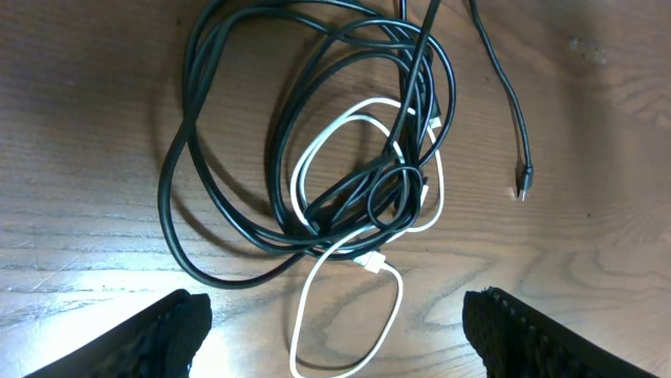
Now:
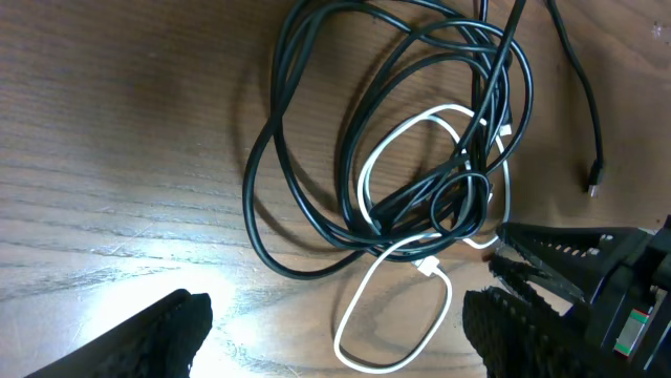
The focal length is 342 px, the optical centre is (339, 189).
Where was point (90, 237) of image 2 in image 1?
[7, 275]
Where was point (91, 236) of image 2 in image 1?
[8, 274]
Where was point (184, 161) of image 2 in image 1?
[111, 189]
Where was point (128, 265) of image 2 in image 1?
[53, 300]
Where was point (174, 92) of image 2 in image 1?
[97, 120]
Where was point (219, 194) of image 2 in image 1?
[153, 220]
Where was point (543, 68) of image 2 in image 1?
[473, 80]
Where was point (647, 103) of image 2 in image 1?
[569, 108]
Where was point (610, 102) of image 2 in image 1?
[537, 109]
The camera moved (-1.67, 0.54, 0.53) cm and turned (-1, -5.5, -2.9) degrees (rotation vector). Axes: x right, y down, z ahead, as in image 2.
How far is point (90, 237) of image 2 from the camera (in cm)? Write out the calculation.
In image 1: (7, 275)
Lens distortion: small
Corrected for the turn = (7, 275) rotated by (1, 5.5, 2.9) degrees = (63, 247)
Parallax in x = 63 - 90 = -27 px
Pixels from centre = 63 - 339 = -276 px
Depth = (focal length · move right - pixels from centre · move ahead) / parallax = (342 · (-1.67) - (-276) · 0.53) / (-27) = (-571.14 - (-146.28)) / (-27) = -424.86 / (-27) = 15.7 cm
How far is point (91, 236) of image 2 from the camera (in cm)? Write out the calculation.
In image 1: (8, 274)
Lens distortion: small
Corrected for the turn = (8, 274) rotated by (1, 5.5, 2.9) degrees = (64, 246)
Parallax in x = 64 - 91 = -27 px
Pixels from centre = 64 - 339 = -275 px
Depth = (focal length · move right - pixels from centre · move ahead) / parallax = (342 · (-1.67) - (-275) · 0.53) / (-27) = (-571.14 - (-145.75)) / (-27) = -425.39 / (-27) = 15.8 cm
